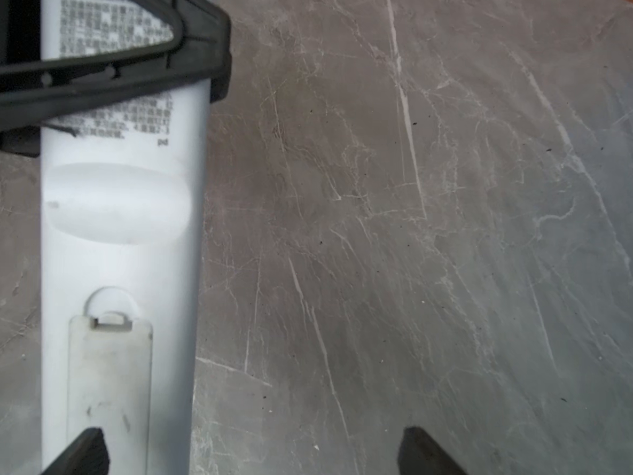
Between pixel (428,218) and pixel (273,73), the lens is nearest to pixel (428,218).
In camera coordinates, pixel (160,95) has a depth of 9.8 cm.
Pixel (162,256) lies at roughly 10.2 cm from the camera.
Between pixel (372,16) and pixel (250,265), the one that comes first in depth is pixel (250,265).
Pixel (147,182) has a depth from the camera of 9.9 cm.
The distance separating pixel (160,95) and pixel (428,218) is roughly 25.1 cm.
